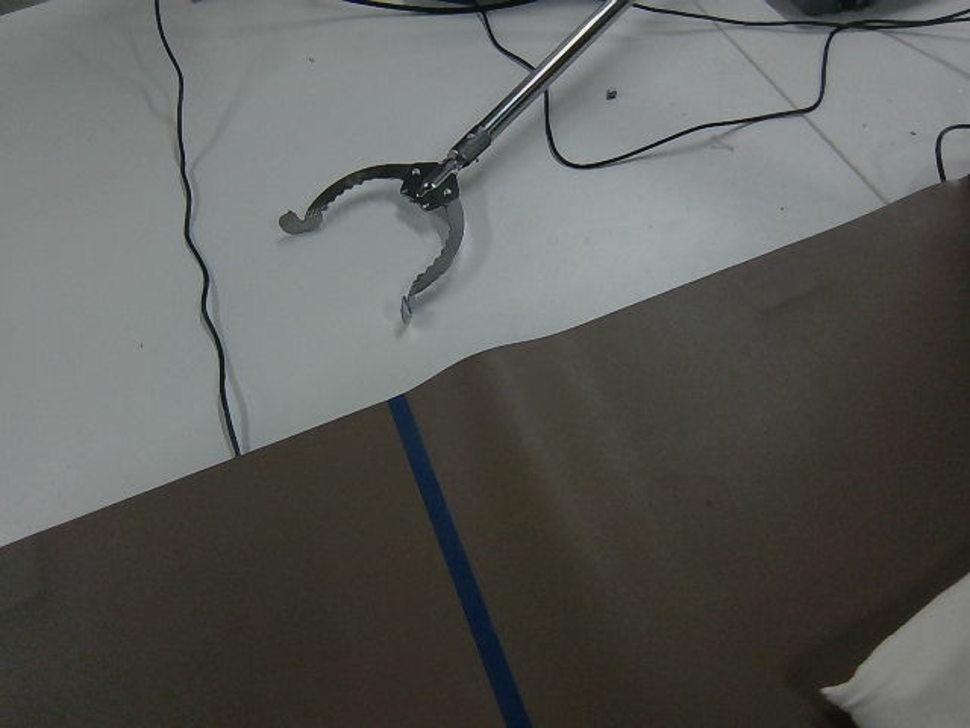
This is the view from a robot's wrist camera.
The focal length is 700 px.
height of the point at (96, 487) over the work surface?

approximately 0 mm

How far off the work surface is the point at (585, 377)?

approximately 104 mm

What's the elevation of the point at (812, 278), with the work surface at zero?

approximately 104 mm

